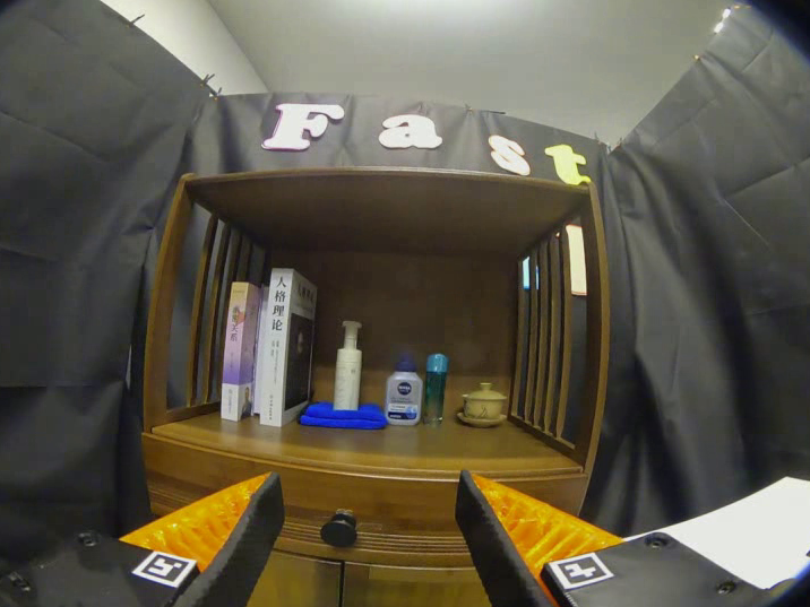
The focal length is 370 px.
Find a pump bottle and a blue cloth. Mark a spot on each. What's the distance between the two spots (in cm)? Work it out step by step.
Pump bottle: pixel (347, 364), depth: about 62.7 cm
Blue cloth: pixel (343, 417), depth: about 56.2 cm
Gap across the image: about 9.0 cm
Depth gap = 62.7 - 56.2 = 6.5 cm
Straight-line distance = sqrt(gap across the image^2 + depth gap^2) = sqrt(9.0^2 + 6.5^2) = 11.1 cm
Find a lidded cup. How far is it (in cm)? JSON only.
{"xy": [482, 402], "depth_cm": 60.8}
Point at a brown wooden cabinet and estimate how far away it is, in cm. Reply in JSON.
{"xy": [372, 453], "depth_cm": 42.9}
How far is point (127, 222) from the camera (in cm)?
88.5
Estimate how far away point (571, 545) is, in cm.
8.0
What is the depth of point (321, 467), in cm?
36.9
